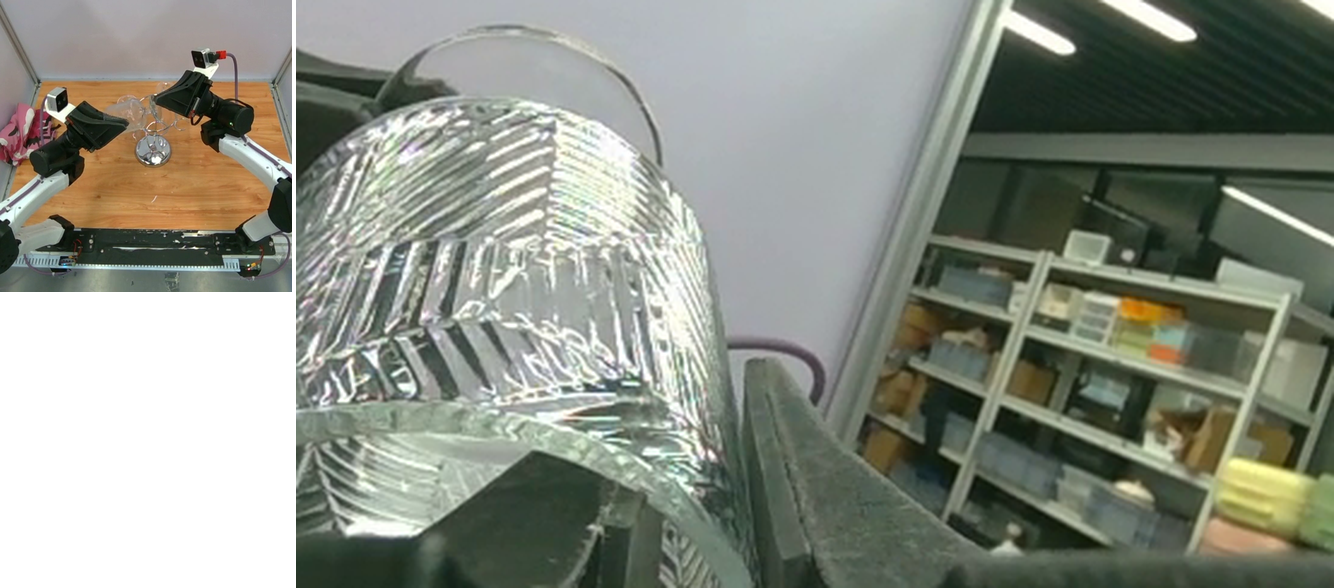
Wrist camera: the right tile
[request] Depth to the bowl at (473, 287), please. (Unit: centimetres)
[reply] 10.0 cm
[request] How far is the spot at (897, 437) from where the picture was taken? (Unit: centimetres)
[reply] 584.6 cm
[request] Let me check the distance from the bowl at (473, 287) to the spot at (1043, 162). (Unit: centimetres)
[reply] 592.8 cm
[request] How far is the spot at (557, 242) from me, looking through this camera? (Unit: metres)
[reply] 0.111 m
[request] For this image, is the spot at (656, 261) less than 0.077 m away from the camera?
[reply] No
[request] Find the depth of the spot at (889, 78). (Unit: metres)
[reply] 0.909 m
